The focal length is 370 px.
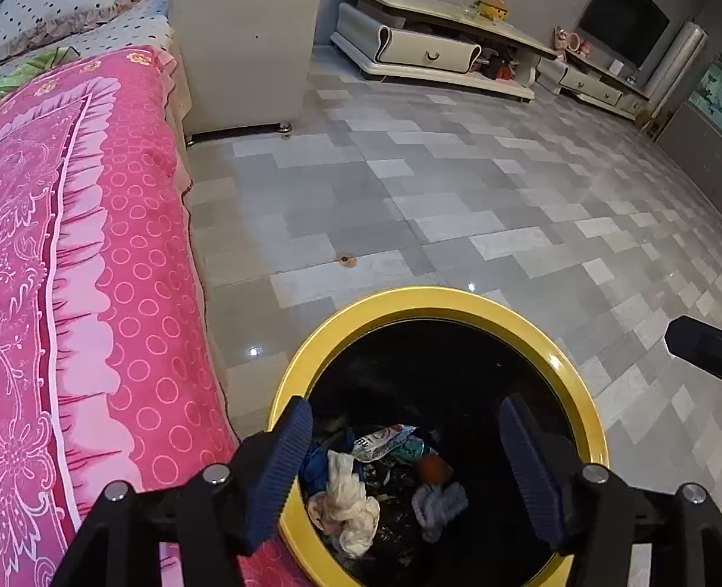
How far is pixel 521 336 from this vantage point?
299mm

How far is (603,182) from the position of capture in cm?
168.6

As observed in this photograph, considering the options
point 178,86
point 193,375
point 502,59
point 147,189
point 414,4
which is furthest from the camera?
point 502,59

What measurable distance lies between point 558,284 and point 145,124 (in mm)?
1145

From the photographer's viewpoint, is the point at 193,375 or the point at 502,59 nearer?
the point at 193,375

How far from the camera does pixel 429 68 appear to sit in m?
1.699

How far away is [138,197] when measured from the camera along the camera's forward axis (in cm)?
25.2

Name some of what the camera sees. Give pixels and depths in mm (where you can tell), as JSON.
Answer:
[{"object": "bin", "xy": [440, 459], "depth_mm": 411}, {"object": "blue scrap", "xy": [317, 465], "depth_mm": 379}, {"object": "bed", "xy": [49, 278]}, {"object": "tiled floor", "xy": [465, 189], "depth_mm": 1233}, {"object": "grey wad", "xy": [436, 507], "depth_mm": 373}, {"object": "printed wrapper", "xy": [385, 439], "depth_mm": 412}]

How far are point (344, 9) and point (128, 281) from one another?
2225 mm

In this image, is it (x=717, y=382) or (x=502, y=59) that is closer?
(x=717, y=382)

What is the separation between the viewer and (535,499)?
71 mm

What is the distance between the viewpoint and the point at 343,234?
3.187 feet

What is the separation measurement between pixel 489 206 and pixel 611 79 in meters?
3.230

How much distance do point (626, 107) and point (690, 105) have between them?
92.7 centimetres

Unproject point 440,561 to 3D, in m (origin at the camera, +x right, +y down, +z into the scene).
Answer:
(0.083, 0.310, 0.333)

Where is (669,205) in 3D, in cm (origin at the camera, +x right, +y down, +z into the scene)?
(225.6, -69.8, 193.4)

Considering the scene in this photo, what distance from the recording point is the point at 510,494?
1.061 feet

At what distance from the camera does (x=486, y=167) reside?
4.501 ft
